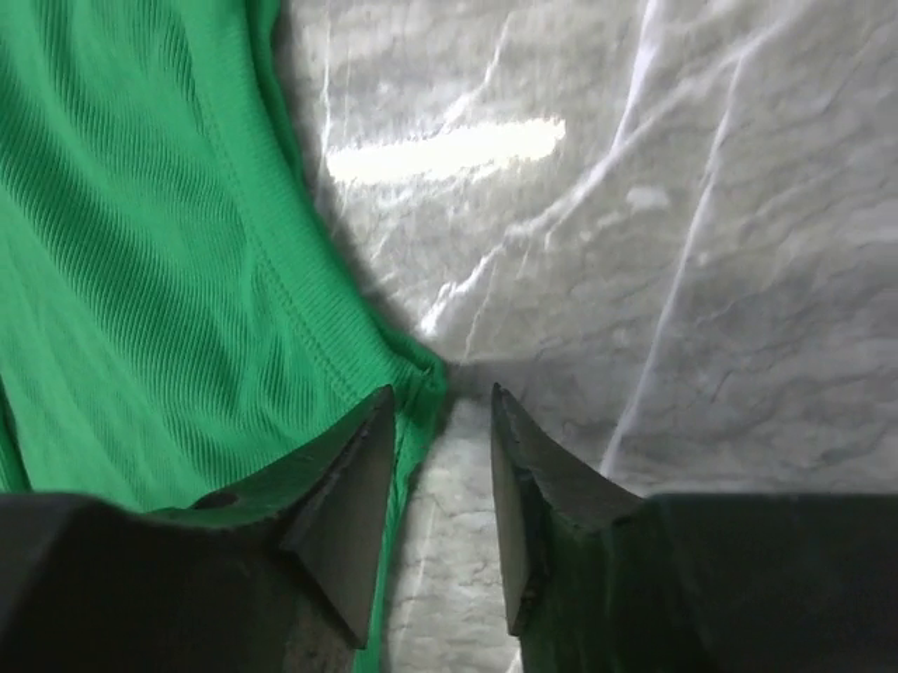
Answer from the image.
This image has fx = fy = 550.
* **the green fabric near 188,330 L/R:** left
* **gripper advance to level with the green fabric near 188,330:** 3.2 centimetres
